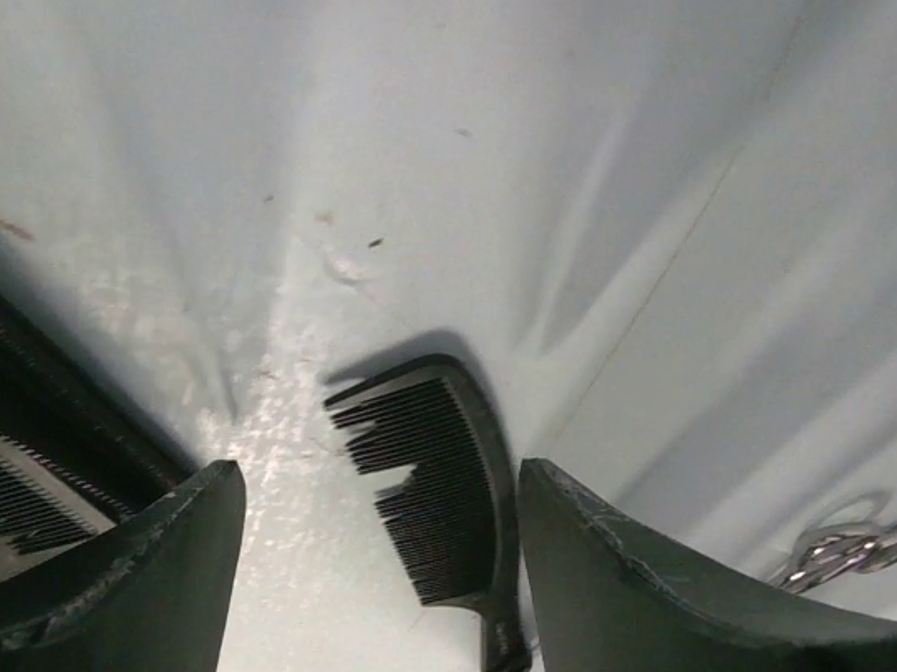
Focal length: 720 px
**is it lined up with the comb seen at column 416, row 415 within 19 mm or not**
Yes

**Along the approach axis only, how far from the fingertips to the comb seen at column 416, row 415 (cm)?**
1.7 cm

